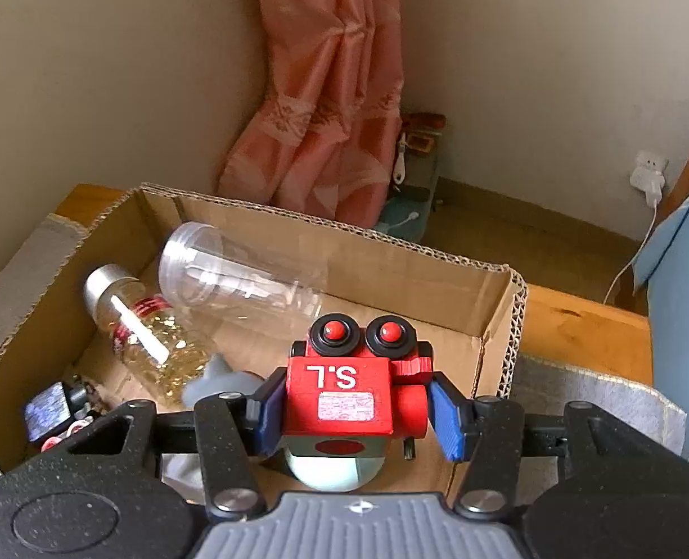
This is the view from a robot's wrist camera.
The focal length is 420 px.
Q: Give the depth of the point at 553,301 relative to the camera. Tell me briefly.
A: Looks like 27.3 cm.
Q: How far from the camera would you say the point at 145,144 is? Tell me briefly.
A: That's 53.1 cm.
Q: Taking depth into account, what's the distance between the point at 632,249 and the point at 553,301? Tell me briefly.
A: They're about 95.6 cm apart.
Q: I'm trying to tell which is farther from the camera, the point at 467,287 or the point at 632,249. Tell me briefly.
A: It's the point at 632,249.
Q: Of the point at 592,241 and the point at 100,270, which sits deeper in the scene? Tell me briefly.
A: the point at 592,241
